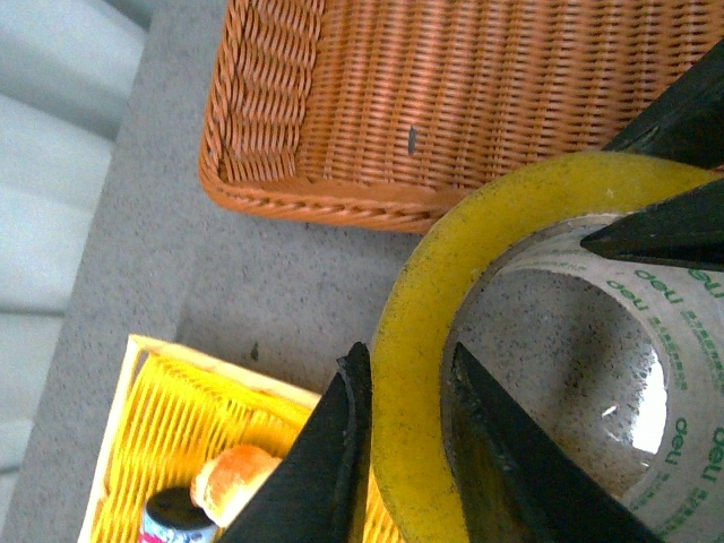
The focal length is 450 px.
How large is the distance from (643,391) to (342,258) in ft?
0.61

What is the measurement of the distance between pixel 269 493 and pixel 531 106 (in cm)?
25.9

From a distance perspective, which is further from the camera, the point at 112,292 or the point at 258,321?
the point at 112,292

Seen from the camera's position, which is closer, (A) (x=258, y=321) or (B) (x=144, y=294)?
(A) (x=258, y=321)

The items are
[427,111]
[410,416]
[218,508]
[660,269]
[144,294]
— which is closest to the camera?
[410,416]

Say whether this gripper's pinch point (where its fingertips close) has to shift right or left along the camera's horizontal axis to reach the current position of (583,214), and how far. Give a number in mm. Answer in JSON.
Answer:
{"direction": "right", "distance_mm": 36}

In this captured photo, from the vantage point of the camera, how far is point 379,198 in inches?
9.51

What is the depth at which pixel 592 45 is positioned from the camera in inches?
9.84

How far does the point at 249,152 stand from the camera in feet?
0.95

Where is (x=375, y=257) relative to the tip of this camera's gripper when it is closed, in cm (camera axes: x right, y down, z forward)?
(-0.2, -3.2, 18.9)

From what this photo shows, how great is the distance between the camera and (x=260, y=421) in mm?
298

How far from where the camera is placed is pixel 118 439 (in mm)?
279

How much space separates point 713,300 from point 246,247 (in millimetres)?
284

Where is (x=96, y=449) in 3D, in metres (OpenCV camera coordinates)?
(-0.217, 0.140, 0.367)

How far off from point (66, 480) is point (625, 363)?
16.93 inches

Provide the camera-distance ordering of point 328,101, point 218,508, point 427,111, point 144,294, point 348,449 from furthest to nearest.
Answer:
1. point 144,294
2. point 328,101
3. point 427,111
4. point 218,508
5. point 348,449

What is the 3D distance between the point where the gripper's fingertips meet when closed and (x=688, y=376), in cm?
8.1

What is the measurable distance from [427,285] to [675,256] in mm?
49

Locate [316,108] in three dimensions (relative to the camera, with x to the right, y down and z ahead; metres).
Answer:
(-0.031, -0.117, 0.310)

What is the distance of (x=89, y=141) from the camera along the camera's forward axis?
401mm

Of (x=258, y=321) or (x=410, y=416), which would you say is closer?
(x=410, y=416)

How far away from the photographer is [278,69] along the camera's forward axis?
11.84 inches

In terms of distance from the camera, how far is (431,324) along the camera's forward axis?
0.09m

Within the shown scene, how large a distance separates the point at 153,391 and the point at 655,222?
28.9cm

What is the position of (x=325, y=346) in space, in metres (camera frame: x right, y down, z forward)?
(-0.024, 0.044, 0.295)

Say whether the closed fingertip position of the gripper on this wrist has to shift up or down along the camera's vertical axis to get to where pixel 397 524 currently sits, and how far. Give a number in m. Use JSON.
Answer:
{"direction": "down", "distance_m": 0.028}

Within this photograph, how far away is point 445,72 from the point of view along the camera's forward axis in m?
0.28
